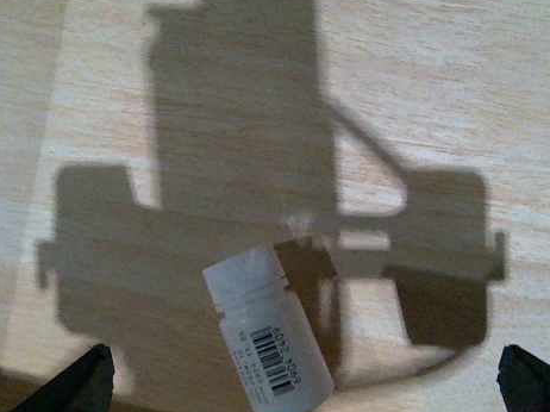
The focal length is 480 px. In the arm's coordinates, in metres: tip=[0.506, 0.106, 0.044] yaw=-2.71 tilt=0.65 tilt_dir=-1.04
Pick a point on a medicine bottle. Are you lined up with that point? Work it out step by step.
Medicine bottle: at (267, 336)
Spot straight below the gripper: (300, 348)
Error right in the picture: about -0.010 m
Error up in the picture: about 0.004 m
Picture right, in the arm's axes = (cos(yaw), sin(yaw)) = (cos(-2.71), sin(-2.71)) = (-0.908, -0.418)
Picture up, in the arm's axes = (-sin(yaw), cos(yaw)) = (0.418, -0.908)
Move = error right * picture right + error up * picture up = -0.010 * (-0.908, -0.418) + 0.004 * (0.418, -0.908) = (0.011, 0.001) m
Goal = tip + move = (0.506, 0.106) + (0.011, 0.001) = (0.517, 0.107) m
Distance to move = sqrt(0.011^2 + 0.001^2) = 0.011 m
Lined up (within 0.02 m)? 0.011 < 0.02, so yes
